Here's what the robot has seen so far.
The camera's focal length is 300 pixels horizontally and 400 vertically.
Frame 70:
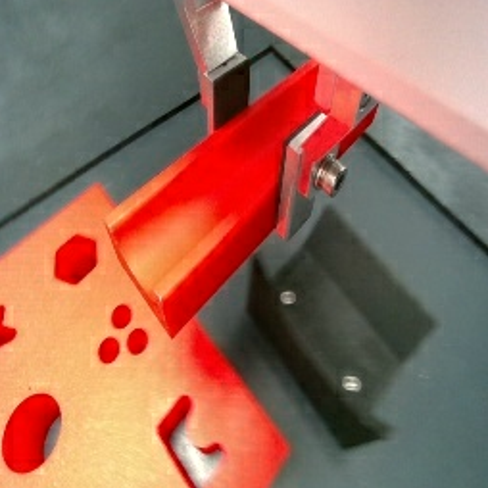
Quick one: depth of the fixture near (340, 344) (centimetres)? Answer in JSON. {"result_cm": 26.6}
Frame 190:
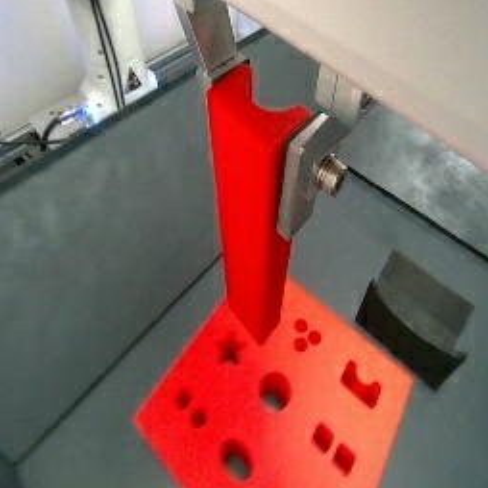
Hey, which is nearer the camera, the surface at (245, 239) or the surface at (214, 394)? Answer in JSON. {"result": "surface at (245, 239)"}
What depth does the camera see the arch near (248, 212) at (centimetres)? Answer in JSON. {"result_cm": 14.4}
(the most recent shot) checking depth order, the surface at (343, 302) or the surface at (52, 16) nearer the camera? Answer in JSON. {"result": "surface at (343, 302)"}
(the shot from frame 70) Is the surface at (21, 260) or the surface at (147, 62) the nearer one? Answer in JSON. {"result": "surface at (21, 260)"}
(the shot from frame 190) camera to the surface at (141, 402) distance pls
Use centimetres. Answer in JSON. {"result_cm": 38.6}
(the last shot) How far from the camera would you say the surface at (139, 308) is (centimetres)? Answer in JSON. {"result_cm": 42.8}
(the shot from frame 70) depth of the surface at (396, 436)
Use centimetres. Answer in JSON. {"result_cm": 24.5}
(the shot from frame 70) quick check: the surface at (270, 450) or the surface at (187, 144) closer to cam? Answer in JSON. {"result": "surface at (270, 450)"}
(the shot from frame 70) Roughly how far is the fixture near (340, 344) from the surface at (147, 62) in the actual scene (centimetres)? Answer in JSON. {"result_cm": 31.3}
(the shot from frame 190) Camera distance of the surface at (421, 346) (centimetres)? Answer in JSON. {"result_cm": 38.2}
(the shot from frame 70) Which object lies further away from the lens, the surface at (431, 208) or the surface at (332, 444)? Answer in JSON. {"result": "surface at (431, 208)"}
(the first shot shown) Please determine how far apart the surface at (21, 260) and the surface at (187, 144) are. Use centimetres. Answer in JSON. {"result_cm": 19.3}
